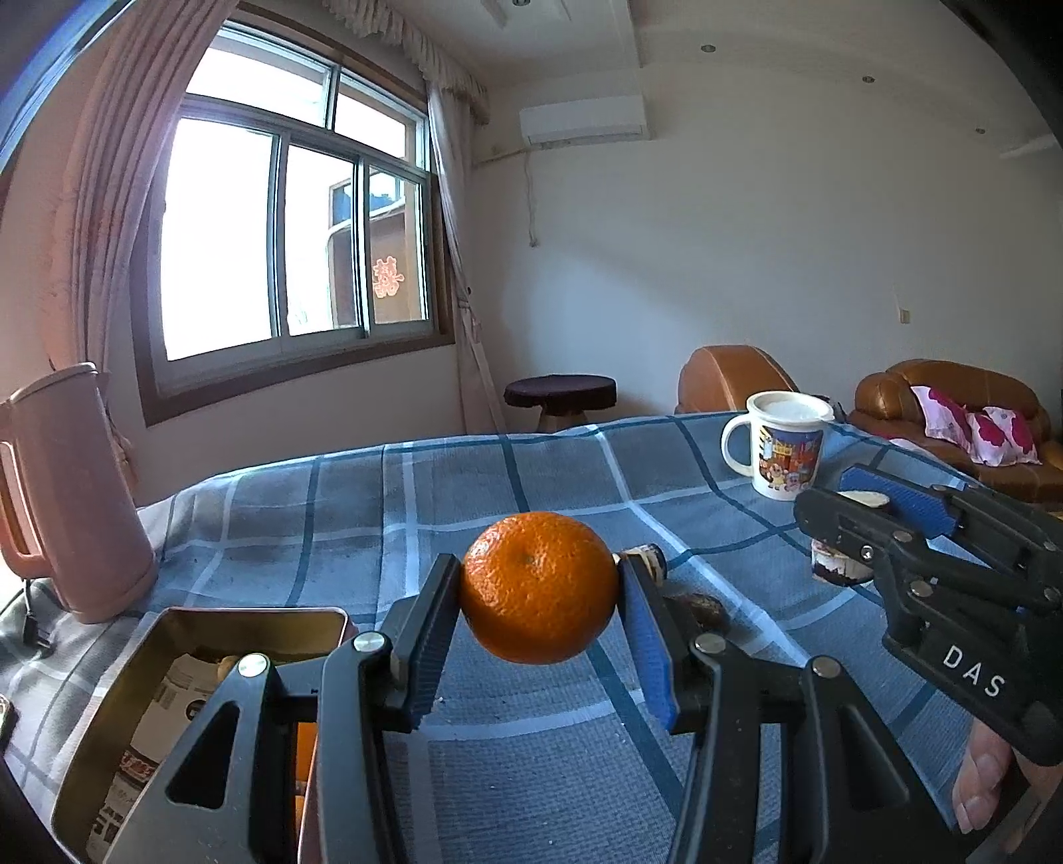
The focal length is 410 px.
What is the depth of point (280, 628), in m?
0.190
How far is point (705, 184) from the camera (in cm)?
192.4
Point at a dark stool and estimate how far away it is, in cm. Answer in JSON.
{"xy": [563, 397], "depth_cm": 209.2}
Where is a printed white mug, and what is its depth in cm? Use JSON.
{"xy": [784, 421], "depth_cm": 33.9}
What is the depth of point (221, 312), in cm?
99.7
